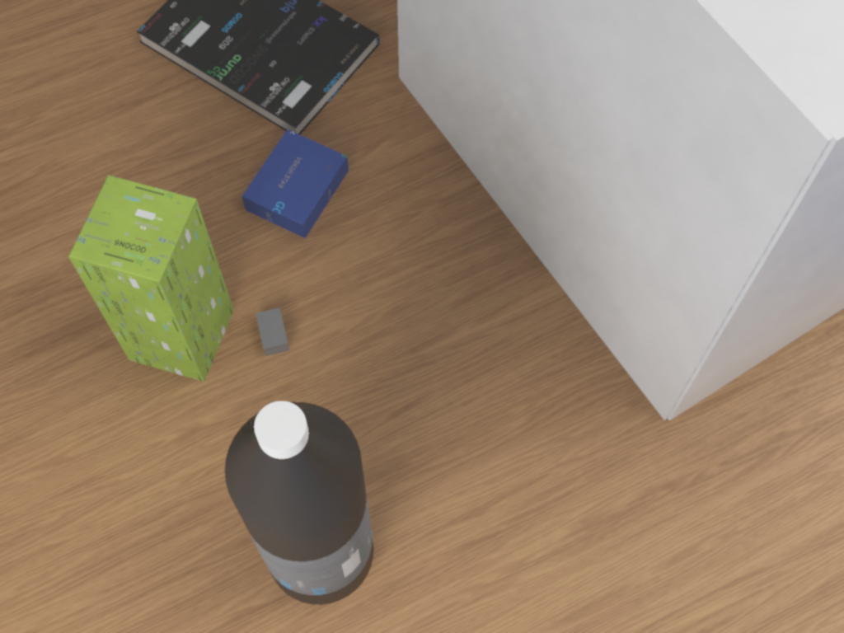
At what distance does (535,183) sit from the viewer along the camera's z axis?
3.214ft

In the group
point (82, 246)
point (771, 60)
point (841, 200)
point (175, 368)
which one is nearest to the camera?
point (771, 60)

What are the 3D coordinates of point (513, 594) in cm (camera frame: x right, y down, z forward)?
(7.5, 22.6, 93.4)

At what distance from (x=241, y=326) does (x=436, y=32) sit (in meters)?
0.31

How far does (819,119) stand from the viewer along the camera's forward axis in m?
0.61

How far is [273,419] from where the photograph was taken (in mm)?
667

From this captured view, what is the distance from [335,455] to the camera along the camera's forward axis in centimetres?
71.1

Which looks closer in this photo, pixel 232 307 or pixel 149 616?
pixel 149 616

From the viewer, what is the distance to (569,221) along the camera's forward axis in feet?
3.14

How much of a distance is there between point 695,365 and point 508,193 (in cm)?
25.6

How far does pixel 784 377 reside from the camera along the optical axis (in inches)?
39.96

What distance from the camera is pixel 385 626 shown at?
923mm

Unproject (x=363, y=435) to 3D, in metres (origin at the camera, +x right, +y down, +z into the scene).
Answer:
(-0.051, 0.103, 0.990)

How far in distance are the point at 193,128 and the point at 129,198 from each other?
280 mm

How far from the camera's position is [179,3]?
116.4 cm

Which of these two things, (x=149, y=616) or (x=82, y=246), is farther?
(x=149, y=616)

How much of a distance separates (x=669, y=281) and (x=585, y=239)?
0.375 ft

